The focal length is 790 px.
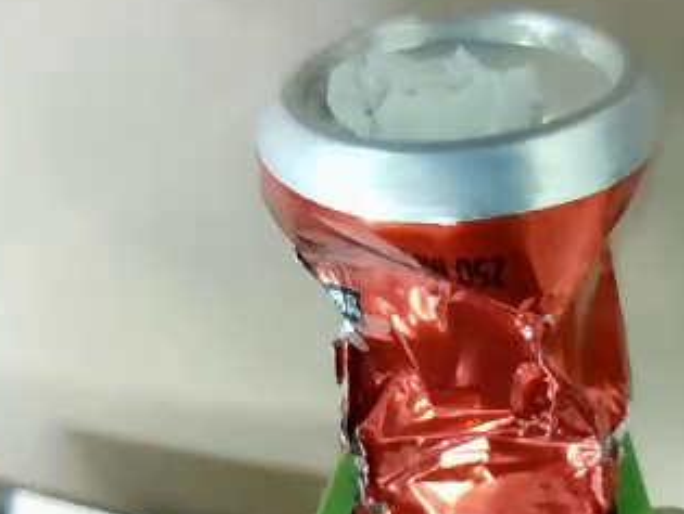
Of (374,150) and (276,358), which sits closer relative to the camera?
(374,150)

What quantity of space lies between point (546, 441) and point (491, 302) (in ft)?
0.072

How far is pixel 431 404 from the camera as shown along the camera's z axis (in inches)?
4.01

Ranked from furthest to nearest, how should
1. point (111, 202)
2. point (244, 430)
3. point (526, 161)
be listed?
point (244, 430), point (111, 202), point (526, 161)

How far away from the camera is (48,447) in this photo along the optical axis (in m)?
0.246

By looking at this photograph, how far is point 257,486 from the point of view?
0.229 m

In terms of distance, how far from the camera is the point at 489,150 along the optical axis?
0.284 ft

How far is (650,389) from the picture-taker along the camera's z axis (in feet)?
0.564

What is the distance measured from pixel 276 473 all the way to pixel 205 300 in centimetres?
6.7

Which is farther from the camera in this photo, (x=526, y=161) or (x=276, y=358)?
(x=276, y=358)

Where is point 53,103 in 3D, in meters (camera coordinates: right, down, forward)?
(-0.061, -0.032, 0.155)

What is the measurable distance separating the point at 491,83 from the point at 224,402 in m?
0.129

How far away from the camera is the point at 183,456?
0.226m

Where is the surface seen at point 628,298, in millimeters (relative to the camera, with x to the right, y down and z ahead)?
(59, 8, 156)

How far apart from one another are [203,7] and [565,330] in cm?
8.5

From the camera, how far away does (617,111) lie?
0.090 m

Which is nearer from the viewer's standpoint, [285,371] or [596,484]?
[596,484]

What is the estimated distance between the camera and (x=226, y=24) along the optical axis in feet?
0.449

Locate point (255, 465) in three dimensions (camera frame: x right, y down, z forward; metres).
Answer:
(-0.026, 0.059, 0.221)

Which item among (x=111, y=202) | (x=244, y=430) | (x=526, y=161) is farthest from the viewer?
(x=244, y=430)

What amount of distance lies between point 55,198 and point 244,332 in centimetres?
5.4

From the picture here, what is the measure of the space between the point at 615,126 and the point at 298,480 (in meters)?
0.161

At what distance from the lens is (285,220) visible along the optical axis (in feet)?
0.331
